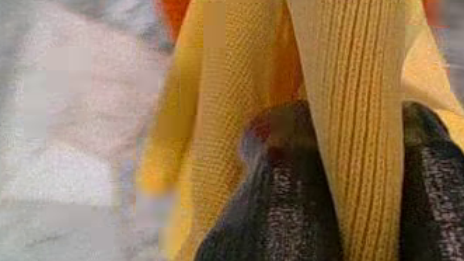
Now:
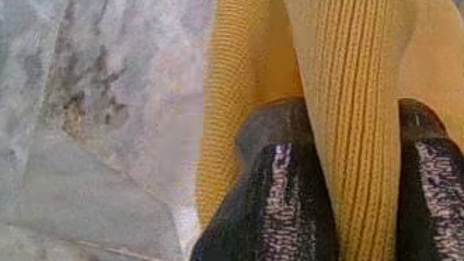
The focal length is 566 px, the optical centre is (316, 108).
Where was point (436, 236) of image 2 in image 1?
on the gripper
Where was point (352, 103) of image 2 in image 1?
moved
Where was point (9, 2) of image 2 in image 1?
out of view
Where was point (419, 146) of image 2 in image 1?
on the gripper
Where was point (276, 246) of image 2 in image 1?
on the gripper
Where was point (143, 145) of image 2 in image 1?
out of view
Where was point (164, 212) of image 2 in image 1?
out of view
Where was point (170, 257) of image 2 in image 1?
out of view
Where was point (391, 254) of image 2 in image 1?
on the gripper
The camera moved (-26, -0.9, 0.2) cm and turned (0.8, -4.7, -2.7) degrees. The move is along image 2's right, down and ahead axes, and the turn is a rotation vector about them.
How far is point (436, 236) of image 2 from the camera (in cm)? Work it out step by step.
Same point in image 1: it moves with the camera, so can't triangulate
Estimated depth: about 5.8 cm
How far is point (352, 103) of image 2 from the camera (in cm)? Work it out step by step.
Same point in image 1: it moved, so can't triangulate
Estimated depth: about 6.8 cm
